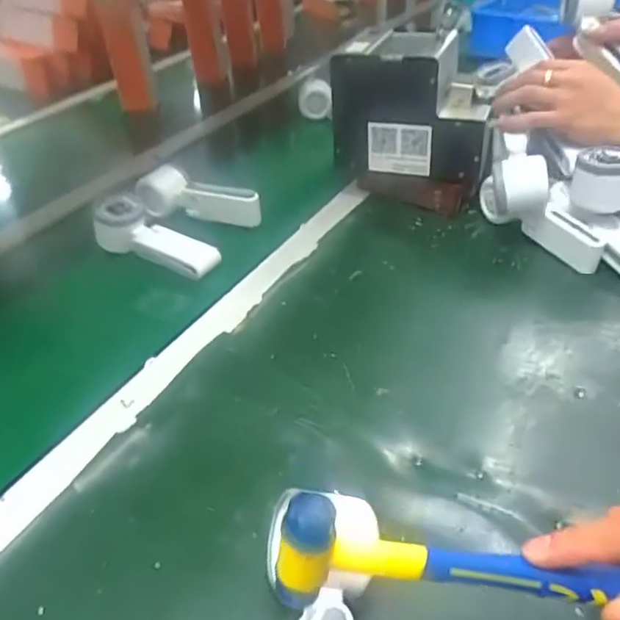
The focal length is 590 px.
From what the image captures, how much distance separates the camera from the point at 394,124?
68.5 cm

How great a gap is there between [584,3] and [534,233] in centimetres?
31.8

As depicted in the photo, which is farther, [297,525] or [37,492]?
[37,492]

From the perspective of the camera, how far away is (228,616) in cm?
36.2

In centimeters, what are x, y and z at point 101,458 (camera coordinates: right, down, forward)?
(-15.8, 11.2, 44.5)

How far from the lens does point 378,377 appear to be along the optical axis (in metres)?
0.514

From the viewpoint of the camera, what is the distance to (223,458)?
44.1cm

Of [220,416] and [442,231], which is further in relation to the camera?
[442,231]

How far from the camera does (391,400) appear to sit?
1.614ft

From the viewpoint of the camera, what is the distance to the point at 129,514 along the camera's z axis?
410 millimetres

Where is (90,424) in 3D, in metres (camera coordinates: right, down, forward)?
(-0.181, 0.094, 0.485)

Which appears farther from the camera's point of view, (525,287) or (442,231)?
(442,231)

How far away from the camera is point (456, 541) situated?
1.272 feet

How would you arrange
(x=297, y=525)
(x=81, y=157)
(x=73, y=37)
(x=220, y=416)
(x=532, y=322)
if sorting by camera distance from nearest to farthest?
(x=297, y=525)
(x=220, y=416)
(x=532, y=322)
(x=73, y=37)
(x=81, y=157)

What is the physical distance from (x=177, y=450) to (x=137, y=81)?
2.625 ft

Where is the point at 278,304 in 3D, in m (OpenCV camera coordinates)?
(-0.032, -0.005, 0.587)

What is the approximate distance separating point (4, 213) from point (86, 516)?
122.5 cm

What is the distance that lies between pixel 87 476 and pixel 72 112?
1.134 metres

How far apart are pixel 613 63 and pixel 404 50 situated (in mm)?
247

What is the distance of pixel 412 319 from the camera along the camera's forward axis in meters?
0.582

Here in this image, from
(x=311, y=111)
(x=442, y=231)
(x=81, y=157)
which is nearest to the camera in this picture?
(x=442, y=231)

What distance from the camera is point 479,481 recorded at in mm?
422

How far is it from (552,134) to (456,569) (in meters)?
0.522
